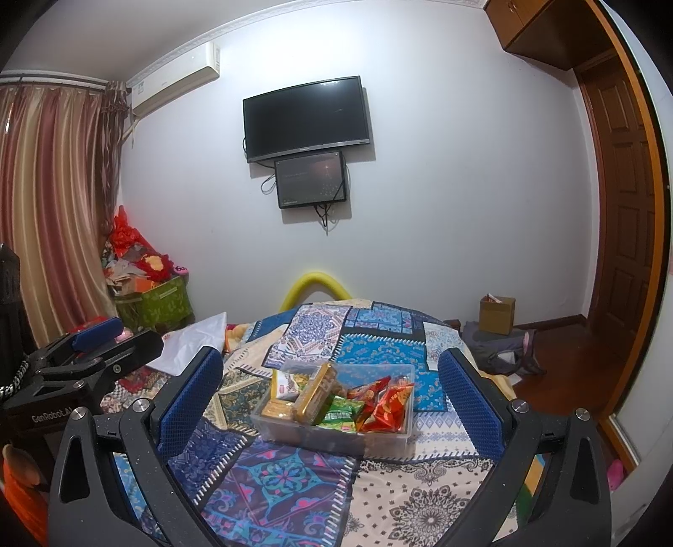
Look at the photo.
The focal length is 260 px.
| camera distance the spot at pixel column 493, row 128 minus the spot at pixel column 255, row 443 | 0.749 metres |
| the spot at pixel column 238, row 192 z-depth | 1.503 metres |
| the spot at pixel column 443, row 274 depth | 1.451 metres |
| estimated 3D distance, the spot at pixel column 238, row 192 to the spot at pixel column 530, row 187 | 1.855 metres |
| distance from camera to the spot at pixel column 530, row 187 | 1.186 metres |
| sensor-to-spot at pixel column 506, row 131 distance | 1.119 metres |
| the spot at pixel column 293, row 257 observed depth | 1.566 metres |
